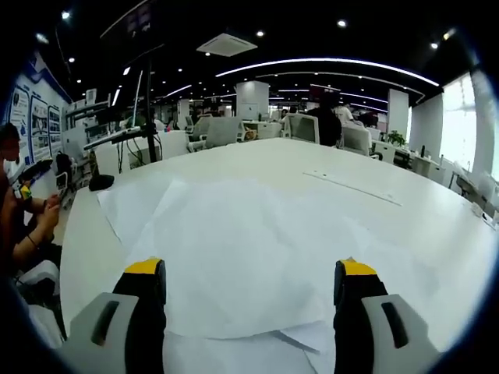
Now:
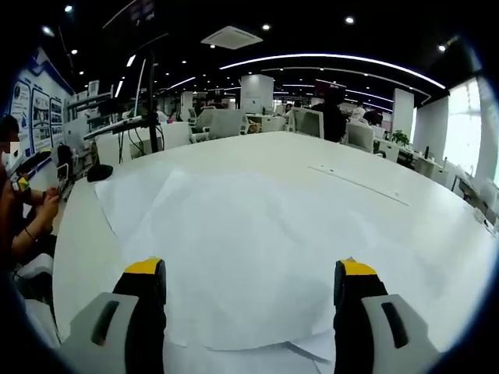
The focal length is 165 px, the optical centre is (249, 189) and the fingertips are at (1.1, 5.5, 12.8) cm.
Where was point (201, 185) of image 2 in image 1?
[199, 194]
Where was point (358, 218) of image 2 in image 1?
[350, 222]
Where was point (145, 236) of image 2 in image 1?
[146, 245]
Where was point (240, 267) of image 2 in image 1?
[235, 268]
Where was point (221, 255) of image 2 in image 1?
[217, 259]
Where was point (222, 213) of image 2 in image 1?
[219, 219]
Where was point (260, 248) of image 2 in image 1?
[255, 251]
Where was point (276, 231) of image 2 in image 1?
[270, 235]
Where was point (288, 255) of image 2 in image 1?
[282, 258]
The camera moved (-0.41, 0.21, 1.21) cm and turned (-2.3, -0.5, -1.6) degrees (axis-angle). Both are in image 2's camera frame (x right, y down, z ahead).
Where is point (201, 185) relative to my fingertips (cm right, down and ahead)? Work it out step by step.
Match in image 1: (199, 194)
Lens distortion: small
Corrected for the turn = (199, 194) rotated by (2.3, 0.5, 1.6) degrees = (201, 186)
Disparity in y = 186 - 185 = 1 px, too small to triangulate
Depth by eye ≈ 28.9 cm
Right of the camera ≈ -8.7 cm
Down from the camera ≈ -0.6 cm
From the fingertips = (right, down, depth) - fingertips = (-8.7, -0.6, 28.9) - (1.1, 5.5, 12.8) = (-9.8, -6.1, 16.1) cm
Would the fingertips close on that exact spot? no
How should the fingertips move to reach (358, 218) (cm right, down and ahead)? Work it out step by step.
Match in image 1: (350, 222)
Lens distortion: too large to triangulate
Depth by eye ≈ 21.1 cm
Right of the camera ≈ 16.7 cm
Down from the camera ≈ 4.6 cm
From the fingertips = (right, down, depth) - fingertips = (16.7, 4.6, 21.1) - (1.1, 5.5, 12.8) = (15.6, -0.9, 8.3) cm
Would the fingertips close on that exact spot? no
